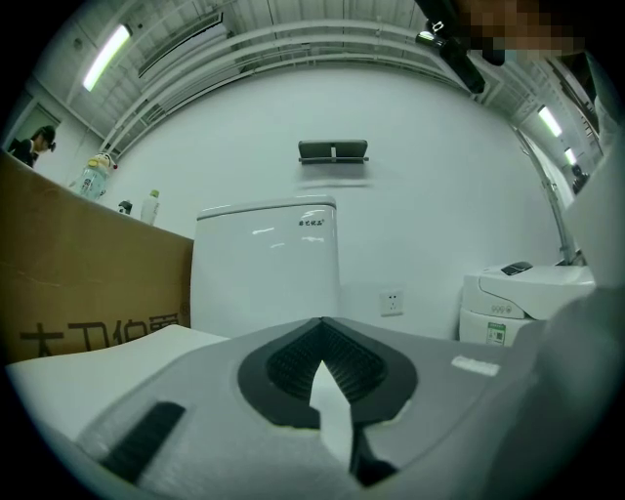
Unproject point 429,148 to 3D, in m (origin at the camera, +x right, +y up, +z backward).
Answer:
(0.612, 0.536, -0.602)

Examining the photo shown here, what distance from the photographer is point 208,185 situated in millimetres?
643

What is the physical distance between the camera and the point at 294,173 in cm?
61.0

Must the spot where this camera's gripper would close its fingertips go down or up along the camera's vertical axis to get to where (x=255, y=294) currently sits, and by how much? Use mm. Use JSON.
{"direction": "down", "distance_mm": 39}

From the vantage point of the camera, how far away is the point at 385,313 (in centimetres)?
46.7

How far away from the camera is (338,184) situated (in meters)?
0.585

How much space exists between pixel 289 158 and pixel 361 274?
604 millimetres

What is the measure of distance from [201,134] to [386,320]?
159.8 cm

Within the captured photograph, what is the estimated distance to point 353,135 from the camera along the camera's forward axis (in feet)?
2.086

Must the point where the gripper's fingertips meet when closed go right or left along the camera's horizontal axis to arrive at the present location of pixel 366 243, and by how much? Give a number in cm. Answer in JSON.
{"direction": "right", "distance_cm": 17.4}

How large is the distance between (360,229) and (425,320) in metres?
0.430

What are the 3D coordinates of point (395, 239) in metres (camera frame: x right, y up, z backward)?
(0.295, 0.026, -0.522)

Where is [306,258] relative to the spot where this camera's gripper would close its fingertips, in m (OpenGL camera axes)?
(-0.029, 0.032, -0.162)

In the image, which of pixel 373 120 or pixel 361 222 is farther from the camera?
pixel 373 120

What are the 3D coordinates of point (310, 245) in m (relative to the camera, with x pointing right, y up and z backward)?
(-0.013, 0.002, -0.276)

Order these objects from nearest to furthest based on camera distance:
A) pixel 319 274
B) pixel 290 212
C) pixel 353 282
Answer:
pixel 319 274, pixel 290 212, pixel 353 282

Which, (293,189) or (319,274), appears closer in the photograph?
(319,274)

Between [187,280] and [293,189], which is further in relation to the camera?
[293,189]

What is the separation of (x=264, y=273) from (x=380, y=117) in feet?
3.331

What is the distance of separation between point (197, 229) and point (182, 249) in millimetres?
68

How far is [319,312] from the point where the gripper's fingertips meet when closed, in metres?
0.153

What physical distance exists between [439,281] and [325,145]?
71.9 cm

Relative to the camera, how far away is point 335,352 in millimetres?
89

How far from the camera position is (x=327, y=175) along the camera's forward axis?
597 mm

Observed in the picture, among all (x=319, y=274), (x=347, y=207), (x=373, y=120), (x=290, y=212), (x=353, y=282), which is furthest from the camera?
(x=373, y=120)

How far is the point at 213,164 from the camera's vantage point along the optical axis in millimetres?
673

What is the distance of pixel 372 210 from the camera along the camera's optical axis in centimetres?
55.2
